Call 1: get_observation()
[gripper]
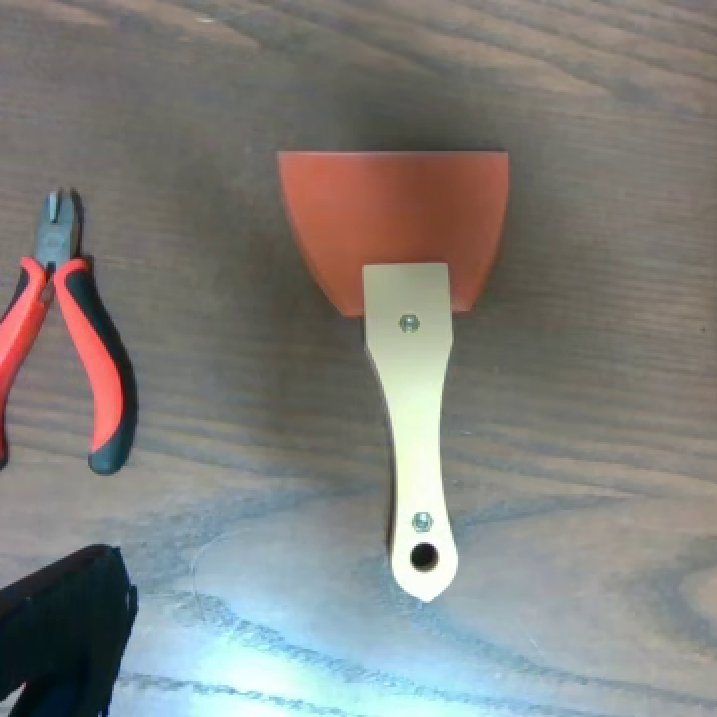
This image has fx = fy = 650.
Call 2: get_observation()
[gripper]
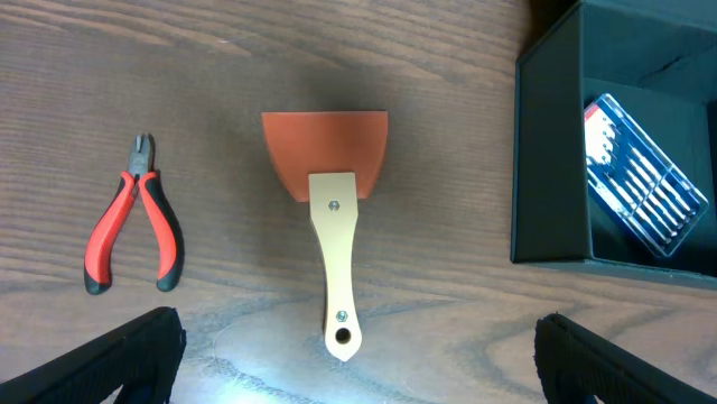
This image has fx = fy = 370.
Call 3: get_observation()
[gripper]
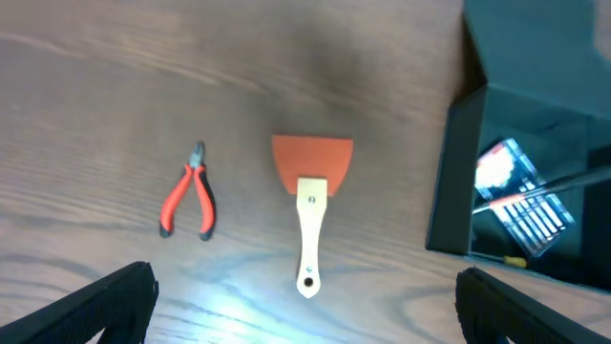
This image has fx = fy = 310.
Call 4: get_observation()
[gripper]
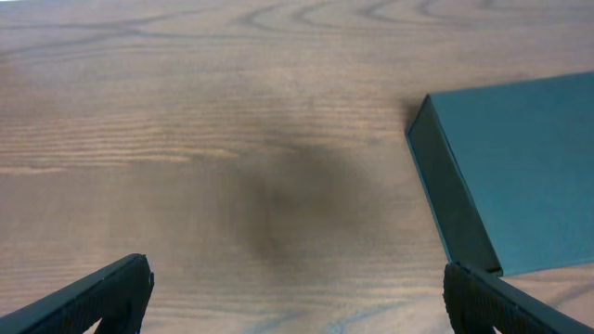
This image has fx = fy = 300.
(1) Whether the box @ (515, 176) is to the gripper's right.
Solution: yes
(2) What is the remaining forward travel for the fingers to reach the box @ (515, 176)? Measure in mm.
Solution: 163
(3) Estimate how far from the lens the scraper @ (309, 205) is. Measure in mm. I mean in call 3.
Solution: 344
